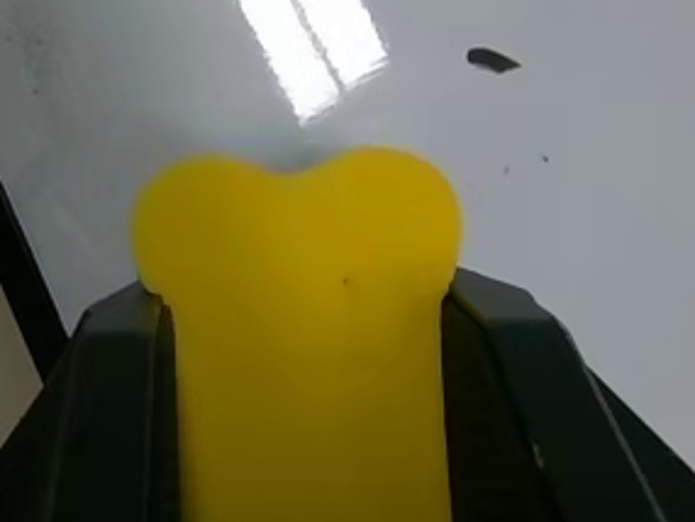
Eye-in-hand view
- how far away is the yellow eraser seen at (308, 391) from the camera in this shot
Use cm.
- Looks like 9.0 centimetres.
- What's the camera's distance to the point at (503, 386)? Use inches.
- Around 3.0 inches.
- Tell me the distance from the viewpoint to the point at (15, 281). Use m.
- The point at (15, 281) sits about 0.110 metres away.
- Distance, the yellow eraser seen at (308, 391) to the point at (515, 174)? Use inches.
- Around 1.9 inches.
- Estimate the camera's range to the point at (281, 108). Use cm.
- Depth: 11.8 centimetres.
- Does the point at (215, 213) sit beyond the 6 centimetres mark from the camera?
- Yes
